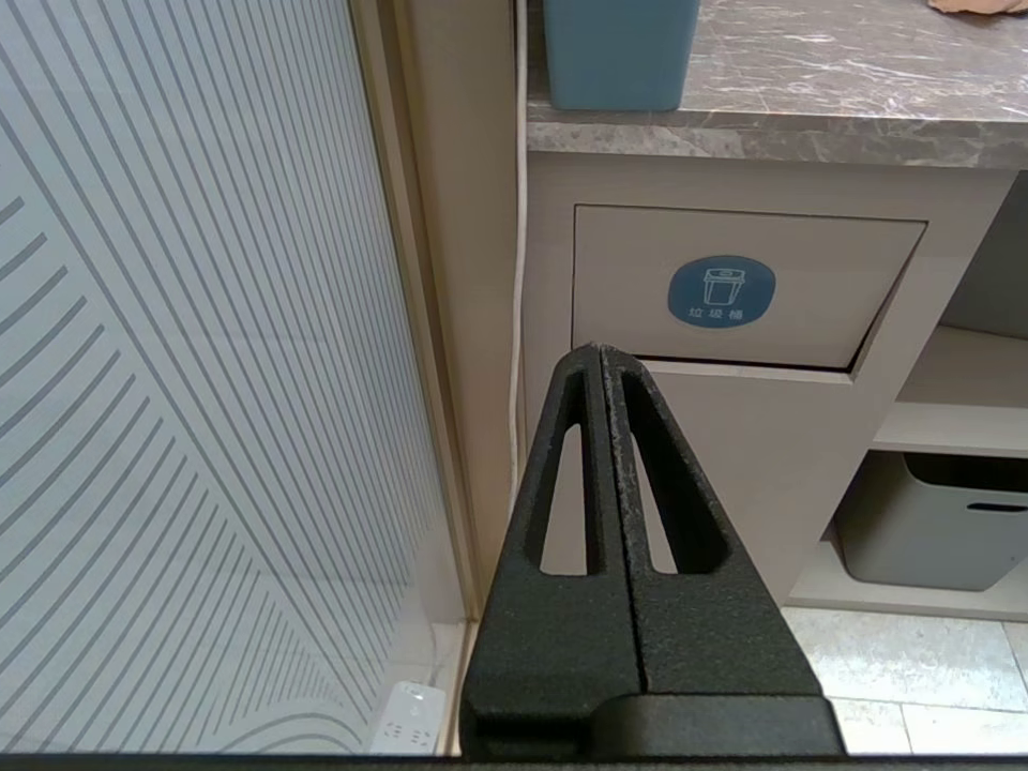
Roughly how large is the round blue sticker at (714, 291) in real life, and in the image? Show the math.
Actual span ≈ 10.1 cm
Edges: (668, 291), (773, 291)
Apparent span = 773 - 668 = 105 px
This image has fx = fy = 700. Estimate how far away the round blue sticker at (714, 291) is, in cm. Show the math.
Depth = focal length · actual span / apparent span = 700 · 10.1 / 105 = 67.3 cm
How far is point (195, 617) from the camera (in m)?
0.288
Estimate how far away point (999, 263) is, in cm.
86.8
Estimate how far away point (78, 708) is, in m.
0.223
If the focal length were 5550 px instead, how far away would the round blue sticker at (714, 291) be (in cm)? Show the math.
Depth = focal length · actual span / apparent span = 5550 · 10.1 / 105 = 533.9 cm
